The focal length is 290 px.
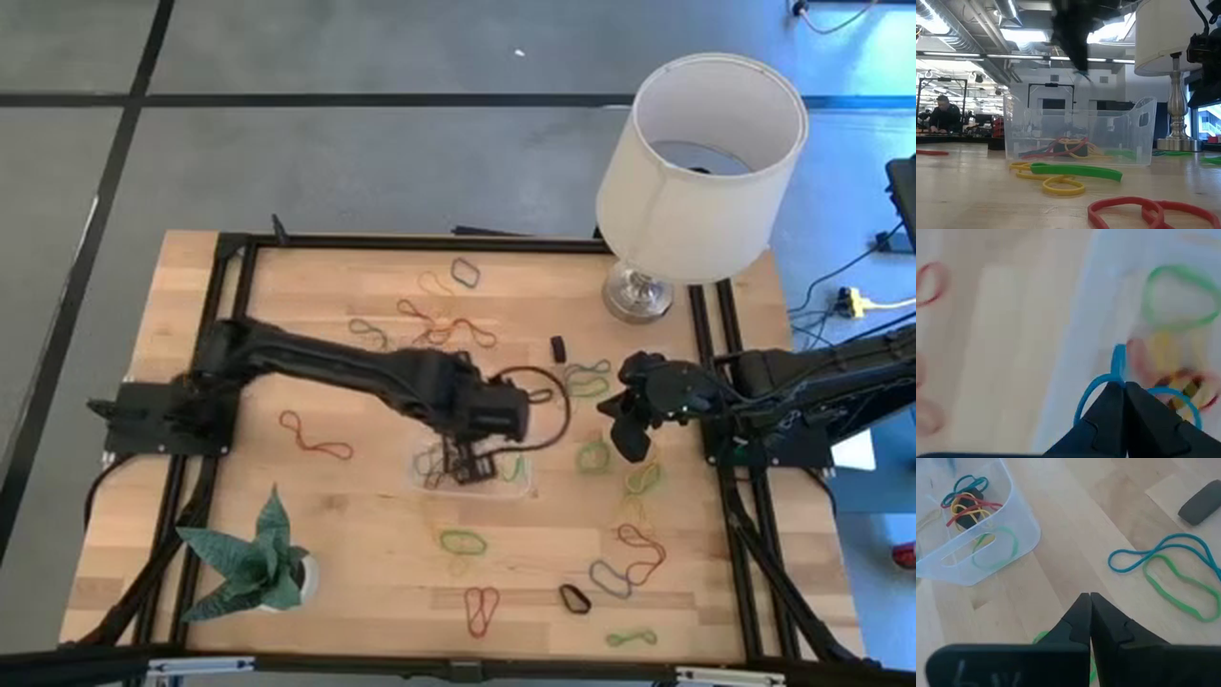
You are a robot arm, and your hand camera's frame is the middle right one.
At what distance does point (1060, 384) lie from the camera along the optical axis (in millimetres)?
255

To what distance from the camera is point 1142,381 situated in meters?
0.236

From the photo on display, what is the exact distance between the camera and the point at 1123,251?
0.240 m

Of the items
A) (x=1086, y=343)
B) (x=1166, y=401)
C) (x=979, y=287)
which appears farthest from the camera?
(x=979, y=287)

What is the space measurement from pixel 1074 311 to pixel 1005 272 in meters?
0.073

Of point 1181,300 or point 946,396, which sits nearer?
point 1181,300

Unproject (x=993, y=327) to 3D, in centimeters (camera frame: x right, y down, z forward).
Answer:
(-6.9, -1.5, 26.8)

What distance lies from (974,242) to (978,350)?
10.0 centimetres

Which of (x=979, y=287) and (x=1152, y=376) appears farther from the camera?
(x=979, y=287)

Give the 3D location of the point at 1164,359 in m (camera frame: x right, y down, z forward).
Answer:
(0.079, 0.013, 0.232)

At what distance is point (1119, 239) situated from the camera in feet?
0.788

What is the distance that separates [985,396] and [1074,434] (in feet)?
0.729

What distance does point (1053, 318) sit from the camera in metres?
0.255

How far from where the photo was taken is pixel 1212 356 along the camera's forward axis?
22.5cm

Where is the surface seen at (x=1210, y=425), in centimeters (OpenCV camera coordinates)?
(11.6, 6.8, 22.7)

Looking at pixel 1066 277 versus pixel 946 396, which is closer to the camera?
pixel 1066 277

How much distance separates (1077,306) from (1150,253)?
0.076 metres

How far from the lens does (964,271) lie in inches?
10.76

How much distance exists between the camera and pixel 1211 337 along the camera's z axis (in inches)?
8.84

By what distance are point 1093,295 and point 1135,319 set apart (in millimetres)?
41

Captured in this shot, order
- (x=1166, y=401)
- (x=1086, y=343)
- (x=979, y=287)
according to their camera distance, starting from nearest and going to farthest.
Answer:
(x=1166, y=401) < (x=1086, y=343) < (x=979, y=287)

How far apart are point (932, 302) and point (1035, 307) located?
10.3cm

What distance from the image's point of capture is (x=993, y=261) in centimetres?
26.6
